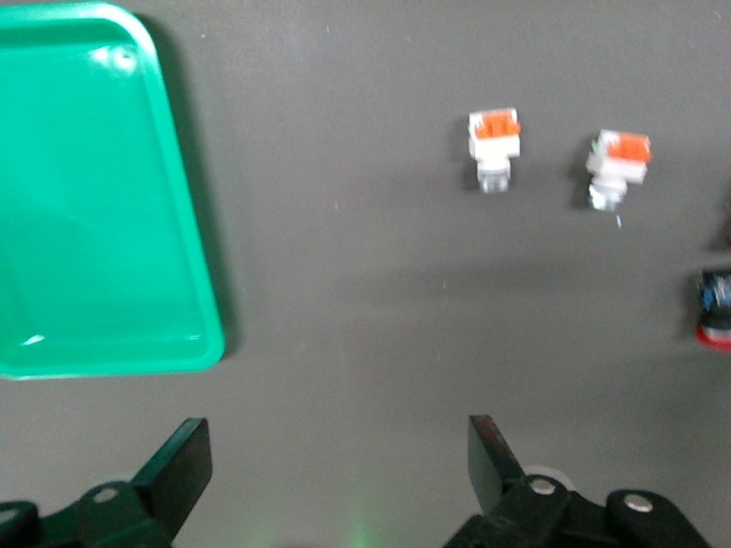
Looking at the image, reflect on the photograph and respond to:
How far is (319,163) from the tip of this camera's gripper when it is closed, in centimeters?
28.9

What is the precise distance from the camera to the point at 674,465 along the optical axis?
53.5 centimetres

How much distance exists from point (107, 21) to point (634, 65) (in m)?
0.42

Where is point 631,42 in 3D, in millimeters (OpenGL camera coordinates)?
(212, 191, -355)

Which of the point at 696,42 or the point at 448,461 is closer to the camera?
the point at 696,42

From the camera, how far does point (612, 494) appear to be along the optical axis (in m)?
0.10

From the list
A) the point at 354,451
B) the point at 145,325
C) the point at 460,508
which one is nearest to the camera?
the point at 145,325

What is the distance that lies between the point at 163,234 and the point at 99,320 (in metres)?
0.13

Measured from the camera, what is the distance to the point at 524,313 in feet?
1.50

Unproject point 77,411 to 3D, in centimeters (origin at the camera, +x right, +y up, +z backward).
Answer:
(-34.6, -15.7, -52.0)

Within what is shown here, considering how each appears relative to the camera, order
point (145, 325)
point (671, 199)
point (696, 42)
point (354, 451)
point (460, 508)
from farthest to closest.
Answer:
point (460, 508) → point (354, 451) → point (145, 325) → point (671, 199) → point (696, 42)

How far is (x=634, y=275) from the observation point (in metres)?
0.44

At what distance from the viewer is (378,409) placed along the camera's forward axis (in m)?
0.51

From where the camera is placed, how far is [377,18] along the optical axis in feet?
1.16

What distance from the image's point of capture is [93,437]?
53.6cm

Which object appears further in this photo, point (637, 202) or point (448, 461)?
point (448, 461)

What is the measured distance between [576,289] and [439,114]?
0.22 meters

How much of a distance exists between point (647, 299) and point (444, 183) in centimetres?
24.3

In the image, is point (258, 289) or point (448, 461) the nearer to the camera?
point (258, 289)

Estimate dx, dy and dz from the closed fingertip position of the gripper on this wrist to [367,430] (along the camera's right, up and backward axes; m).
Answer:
(0.008, -0.118, -0.358)

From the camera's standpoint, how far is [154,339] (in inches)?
18.66

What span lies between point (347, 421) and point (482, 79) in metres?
0.39

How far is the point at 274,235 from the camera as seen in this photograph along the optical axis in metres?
0.43

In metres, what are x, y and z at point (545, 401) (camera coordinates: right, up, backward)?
(0.200, -0.139, -0.500)

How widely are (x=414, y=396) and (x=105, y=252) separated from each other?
1.170 ft

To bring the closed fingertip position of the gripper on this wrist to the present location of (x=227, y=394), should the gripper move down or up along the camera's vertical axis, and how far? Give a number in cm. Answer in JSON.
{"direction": "down", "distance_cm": 7.0}

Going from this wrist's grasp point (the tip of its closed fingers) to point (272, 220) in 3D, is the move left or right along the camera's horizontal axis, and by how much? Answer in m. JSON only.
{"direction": "left", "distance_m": 0.081}
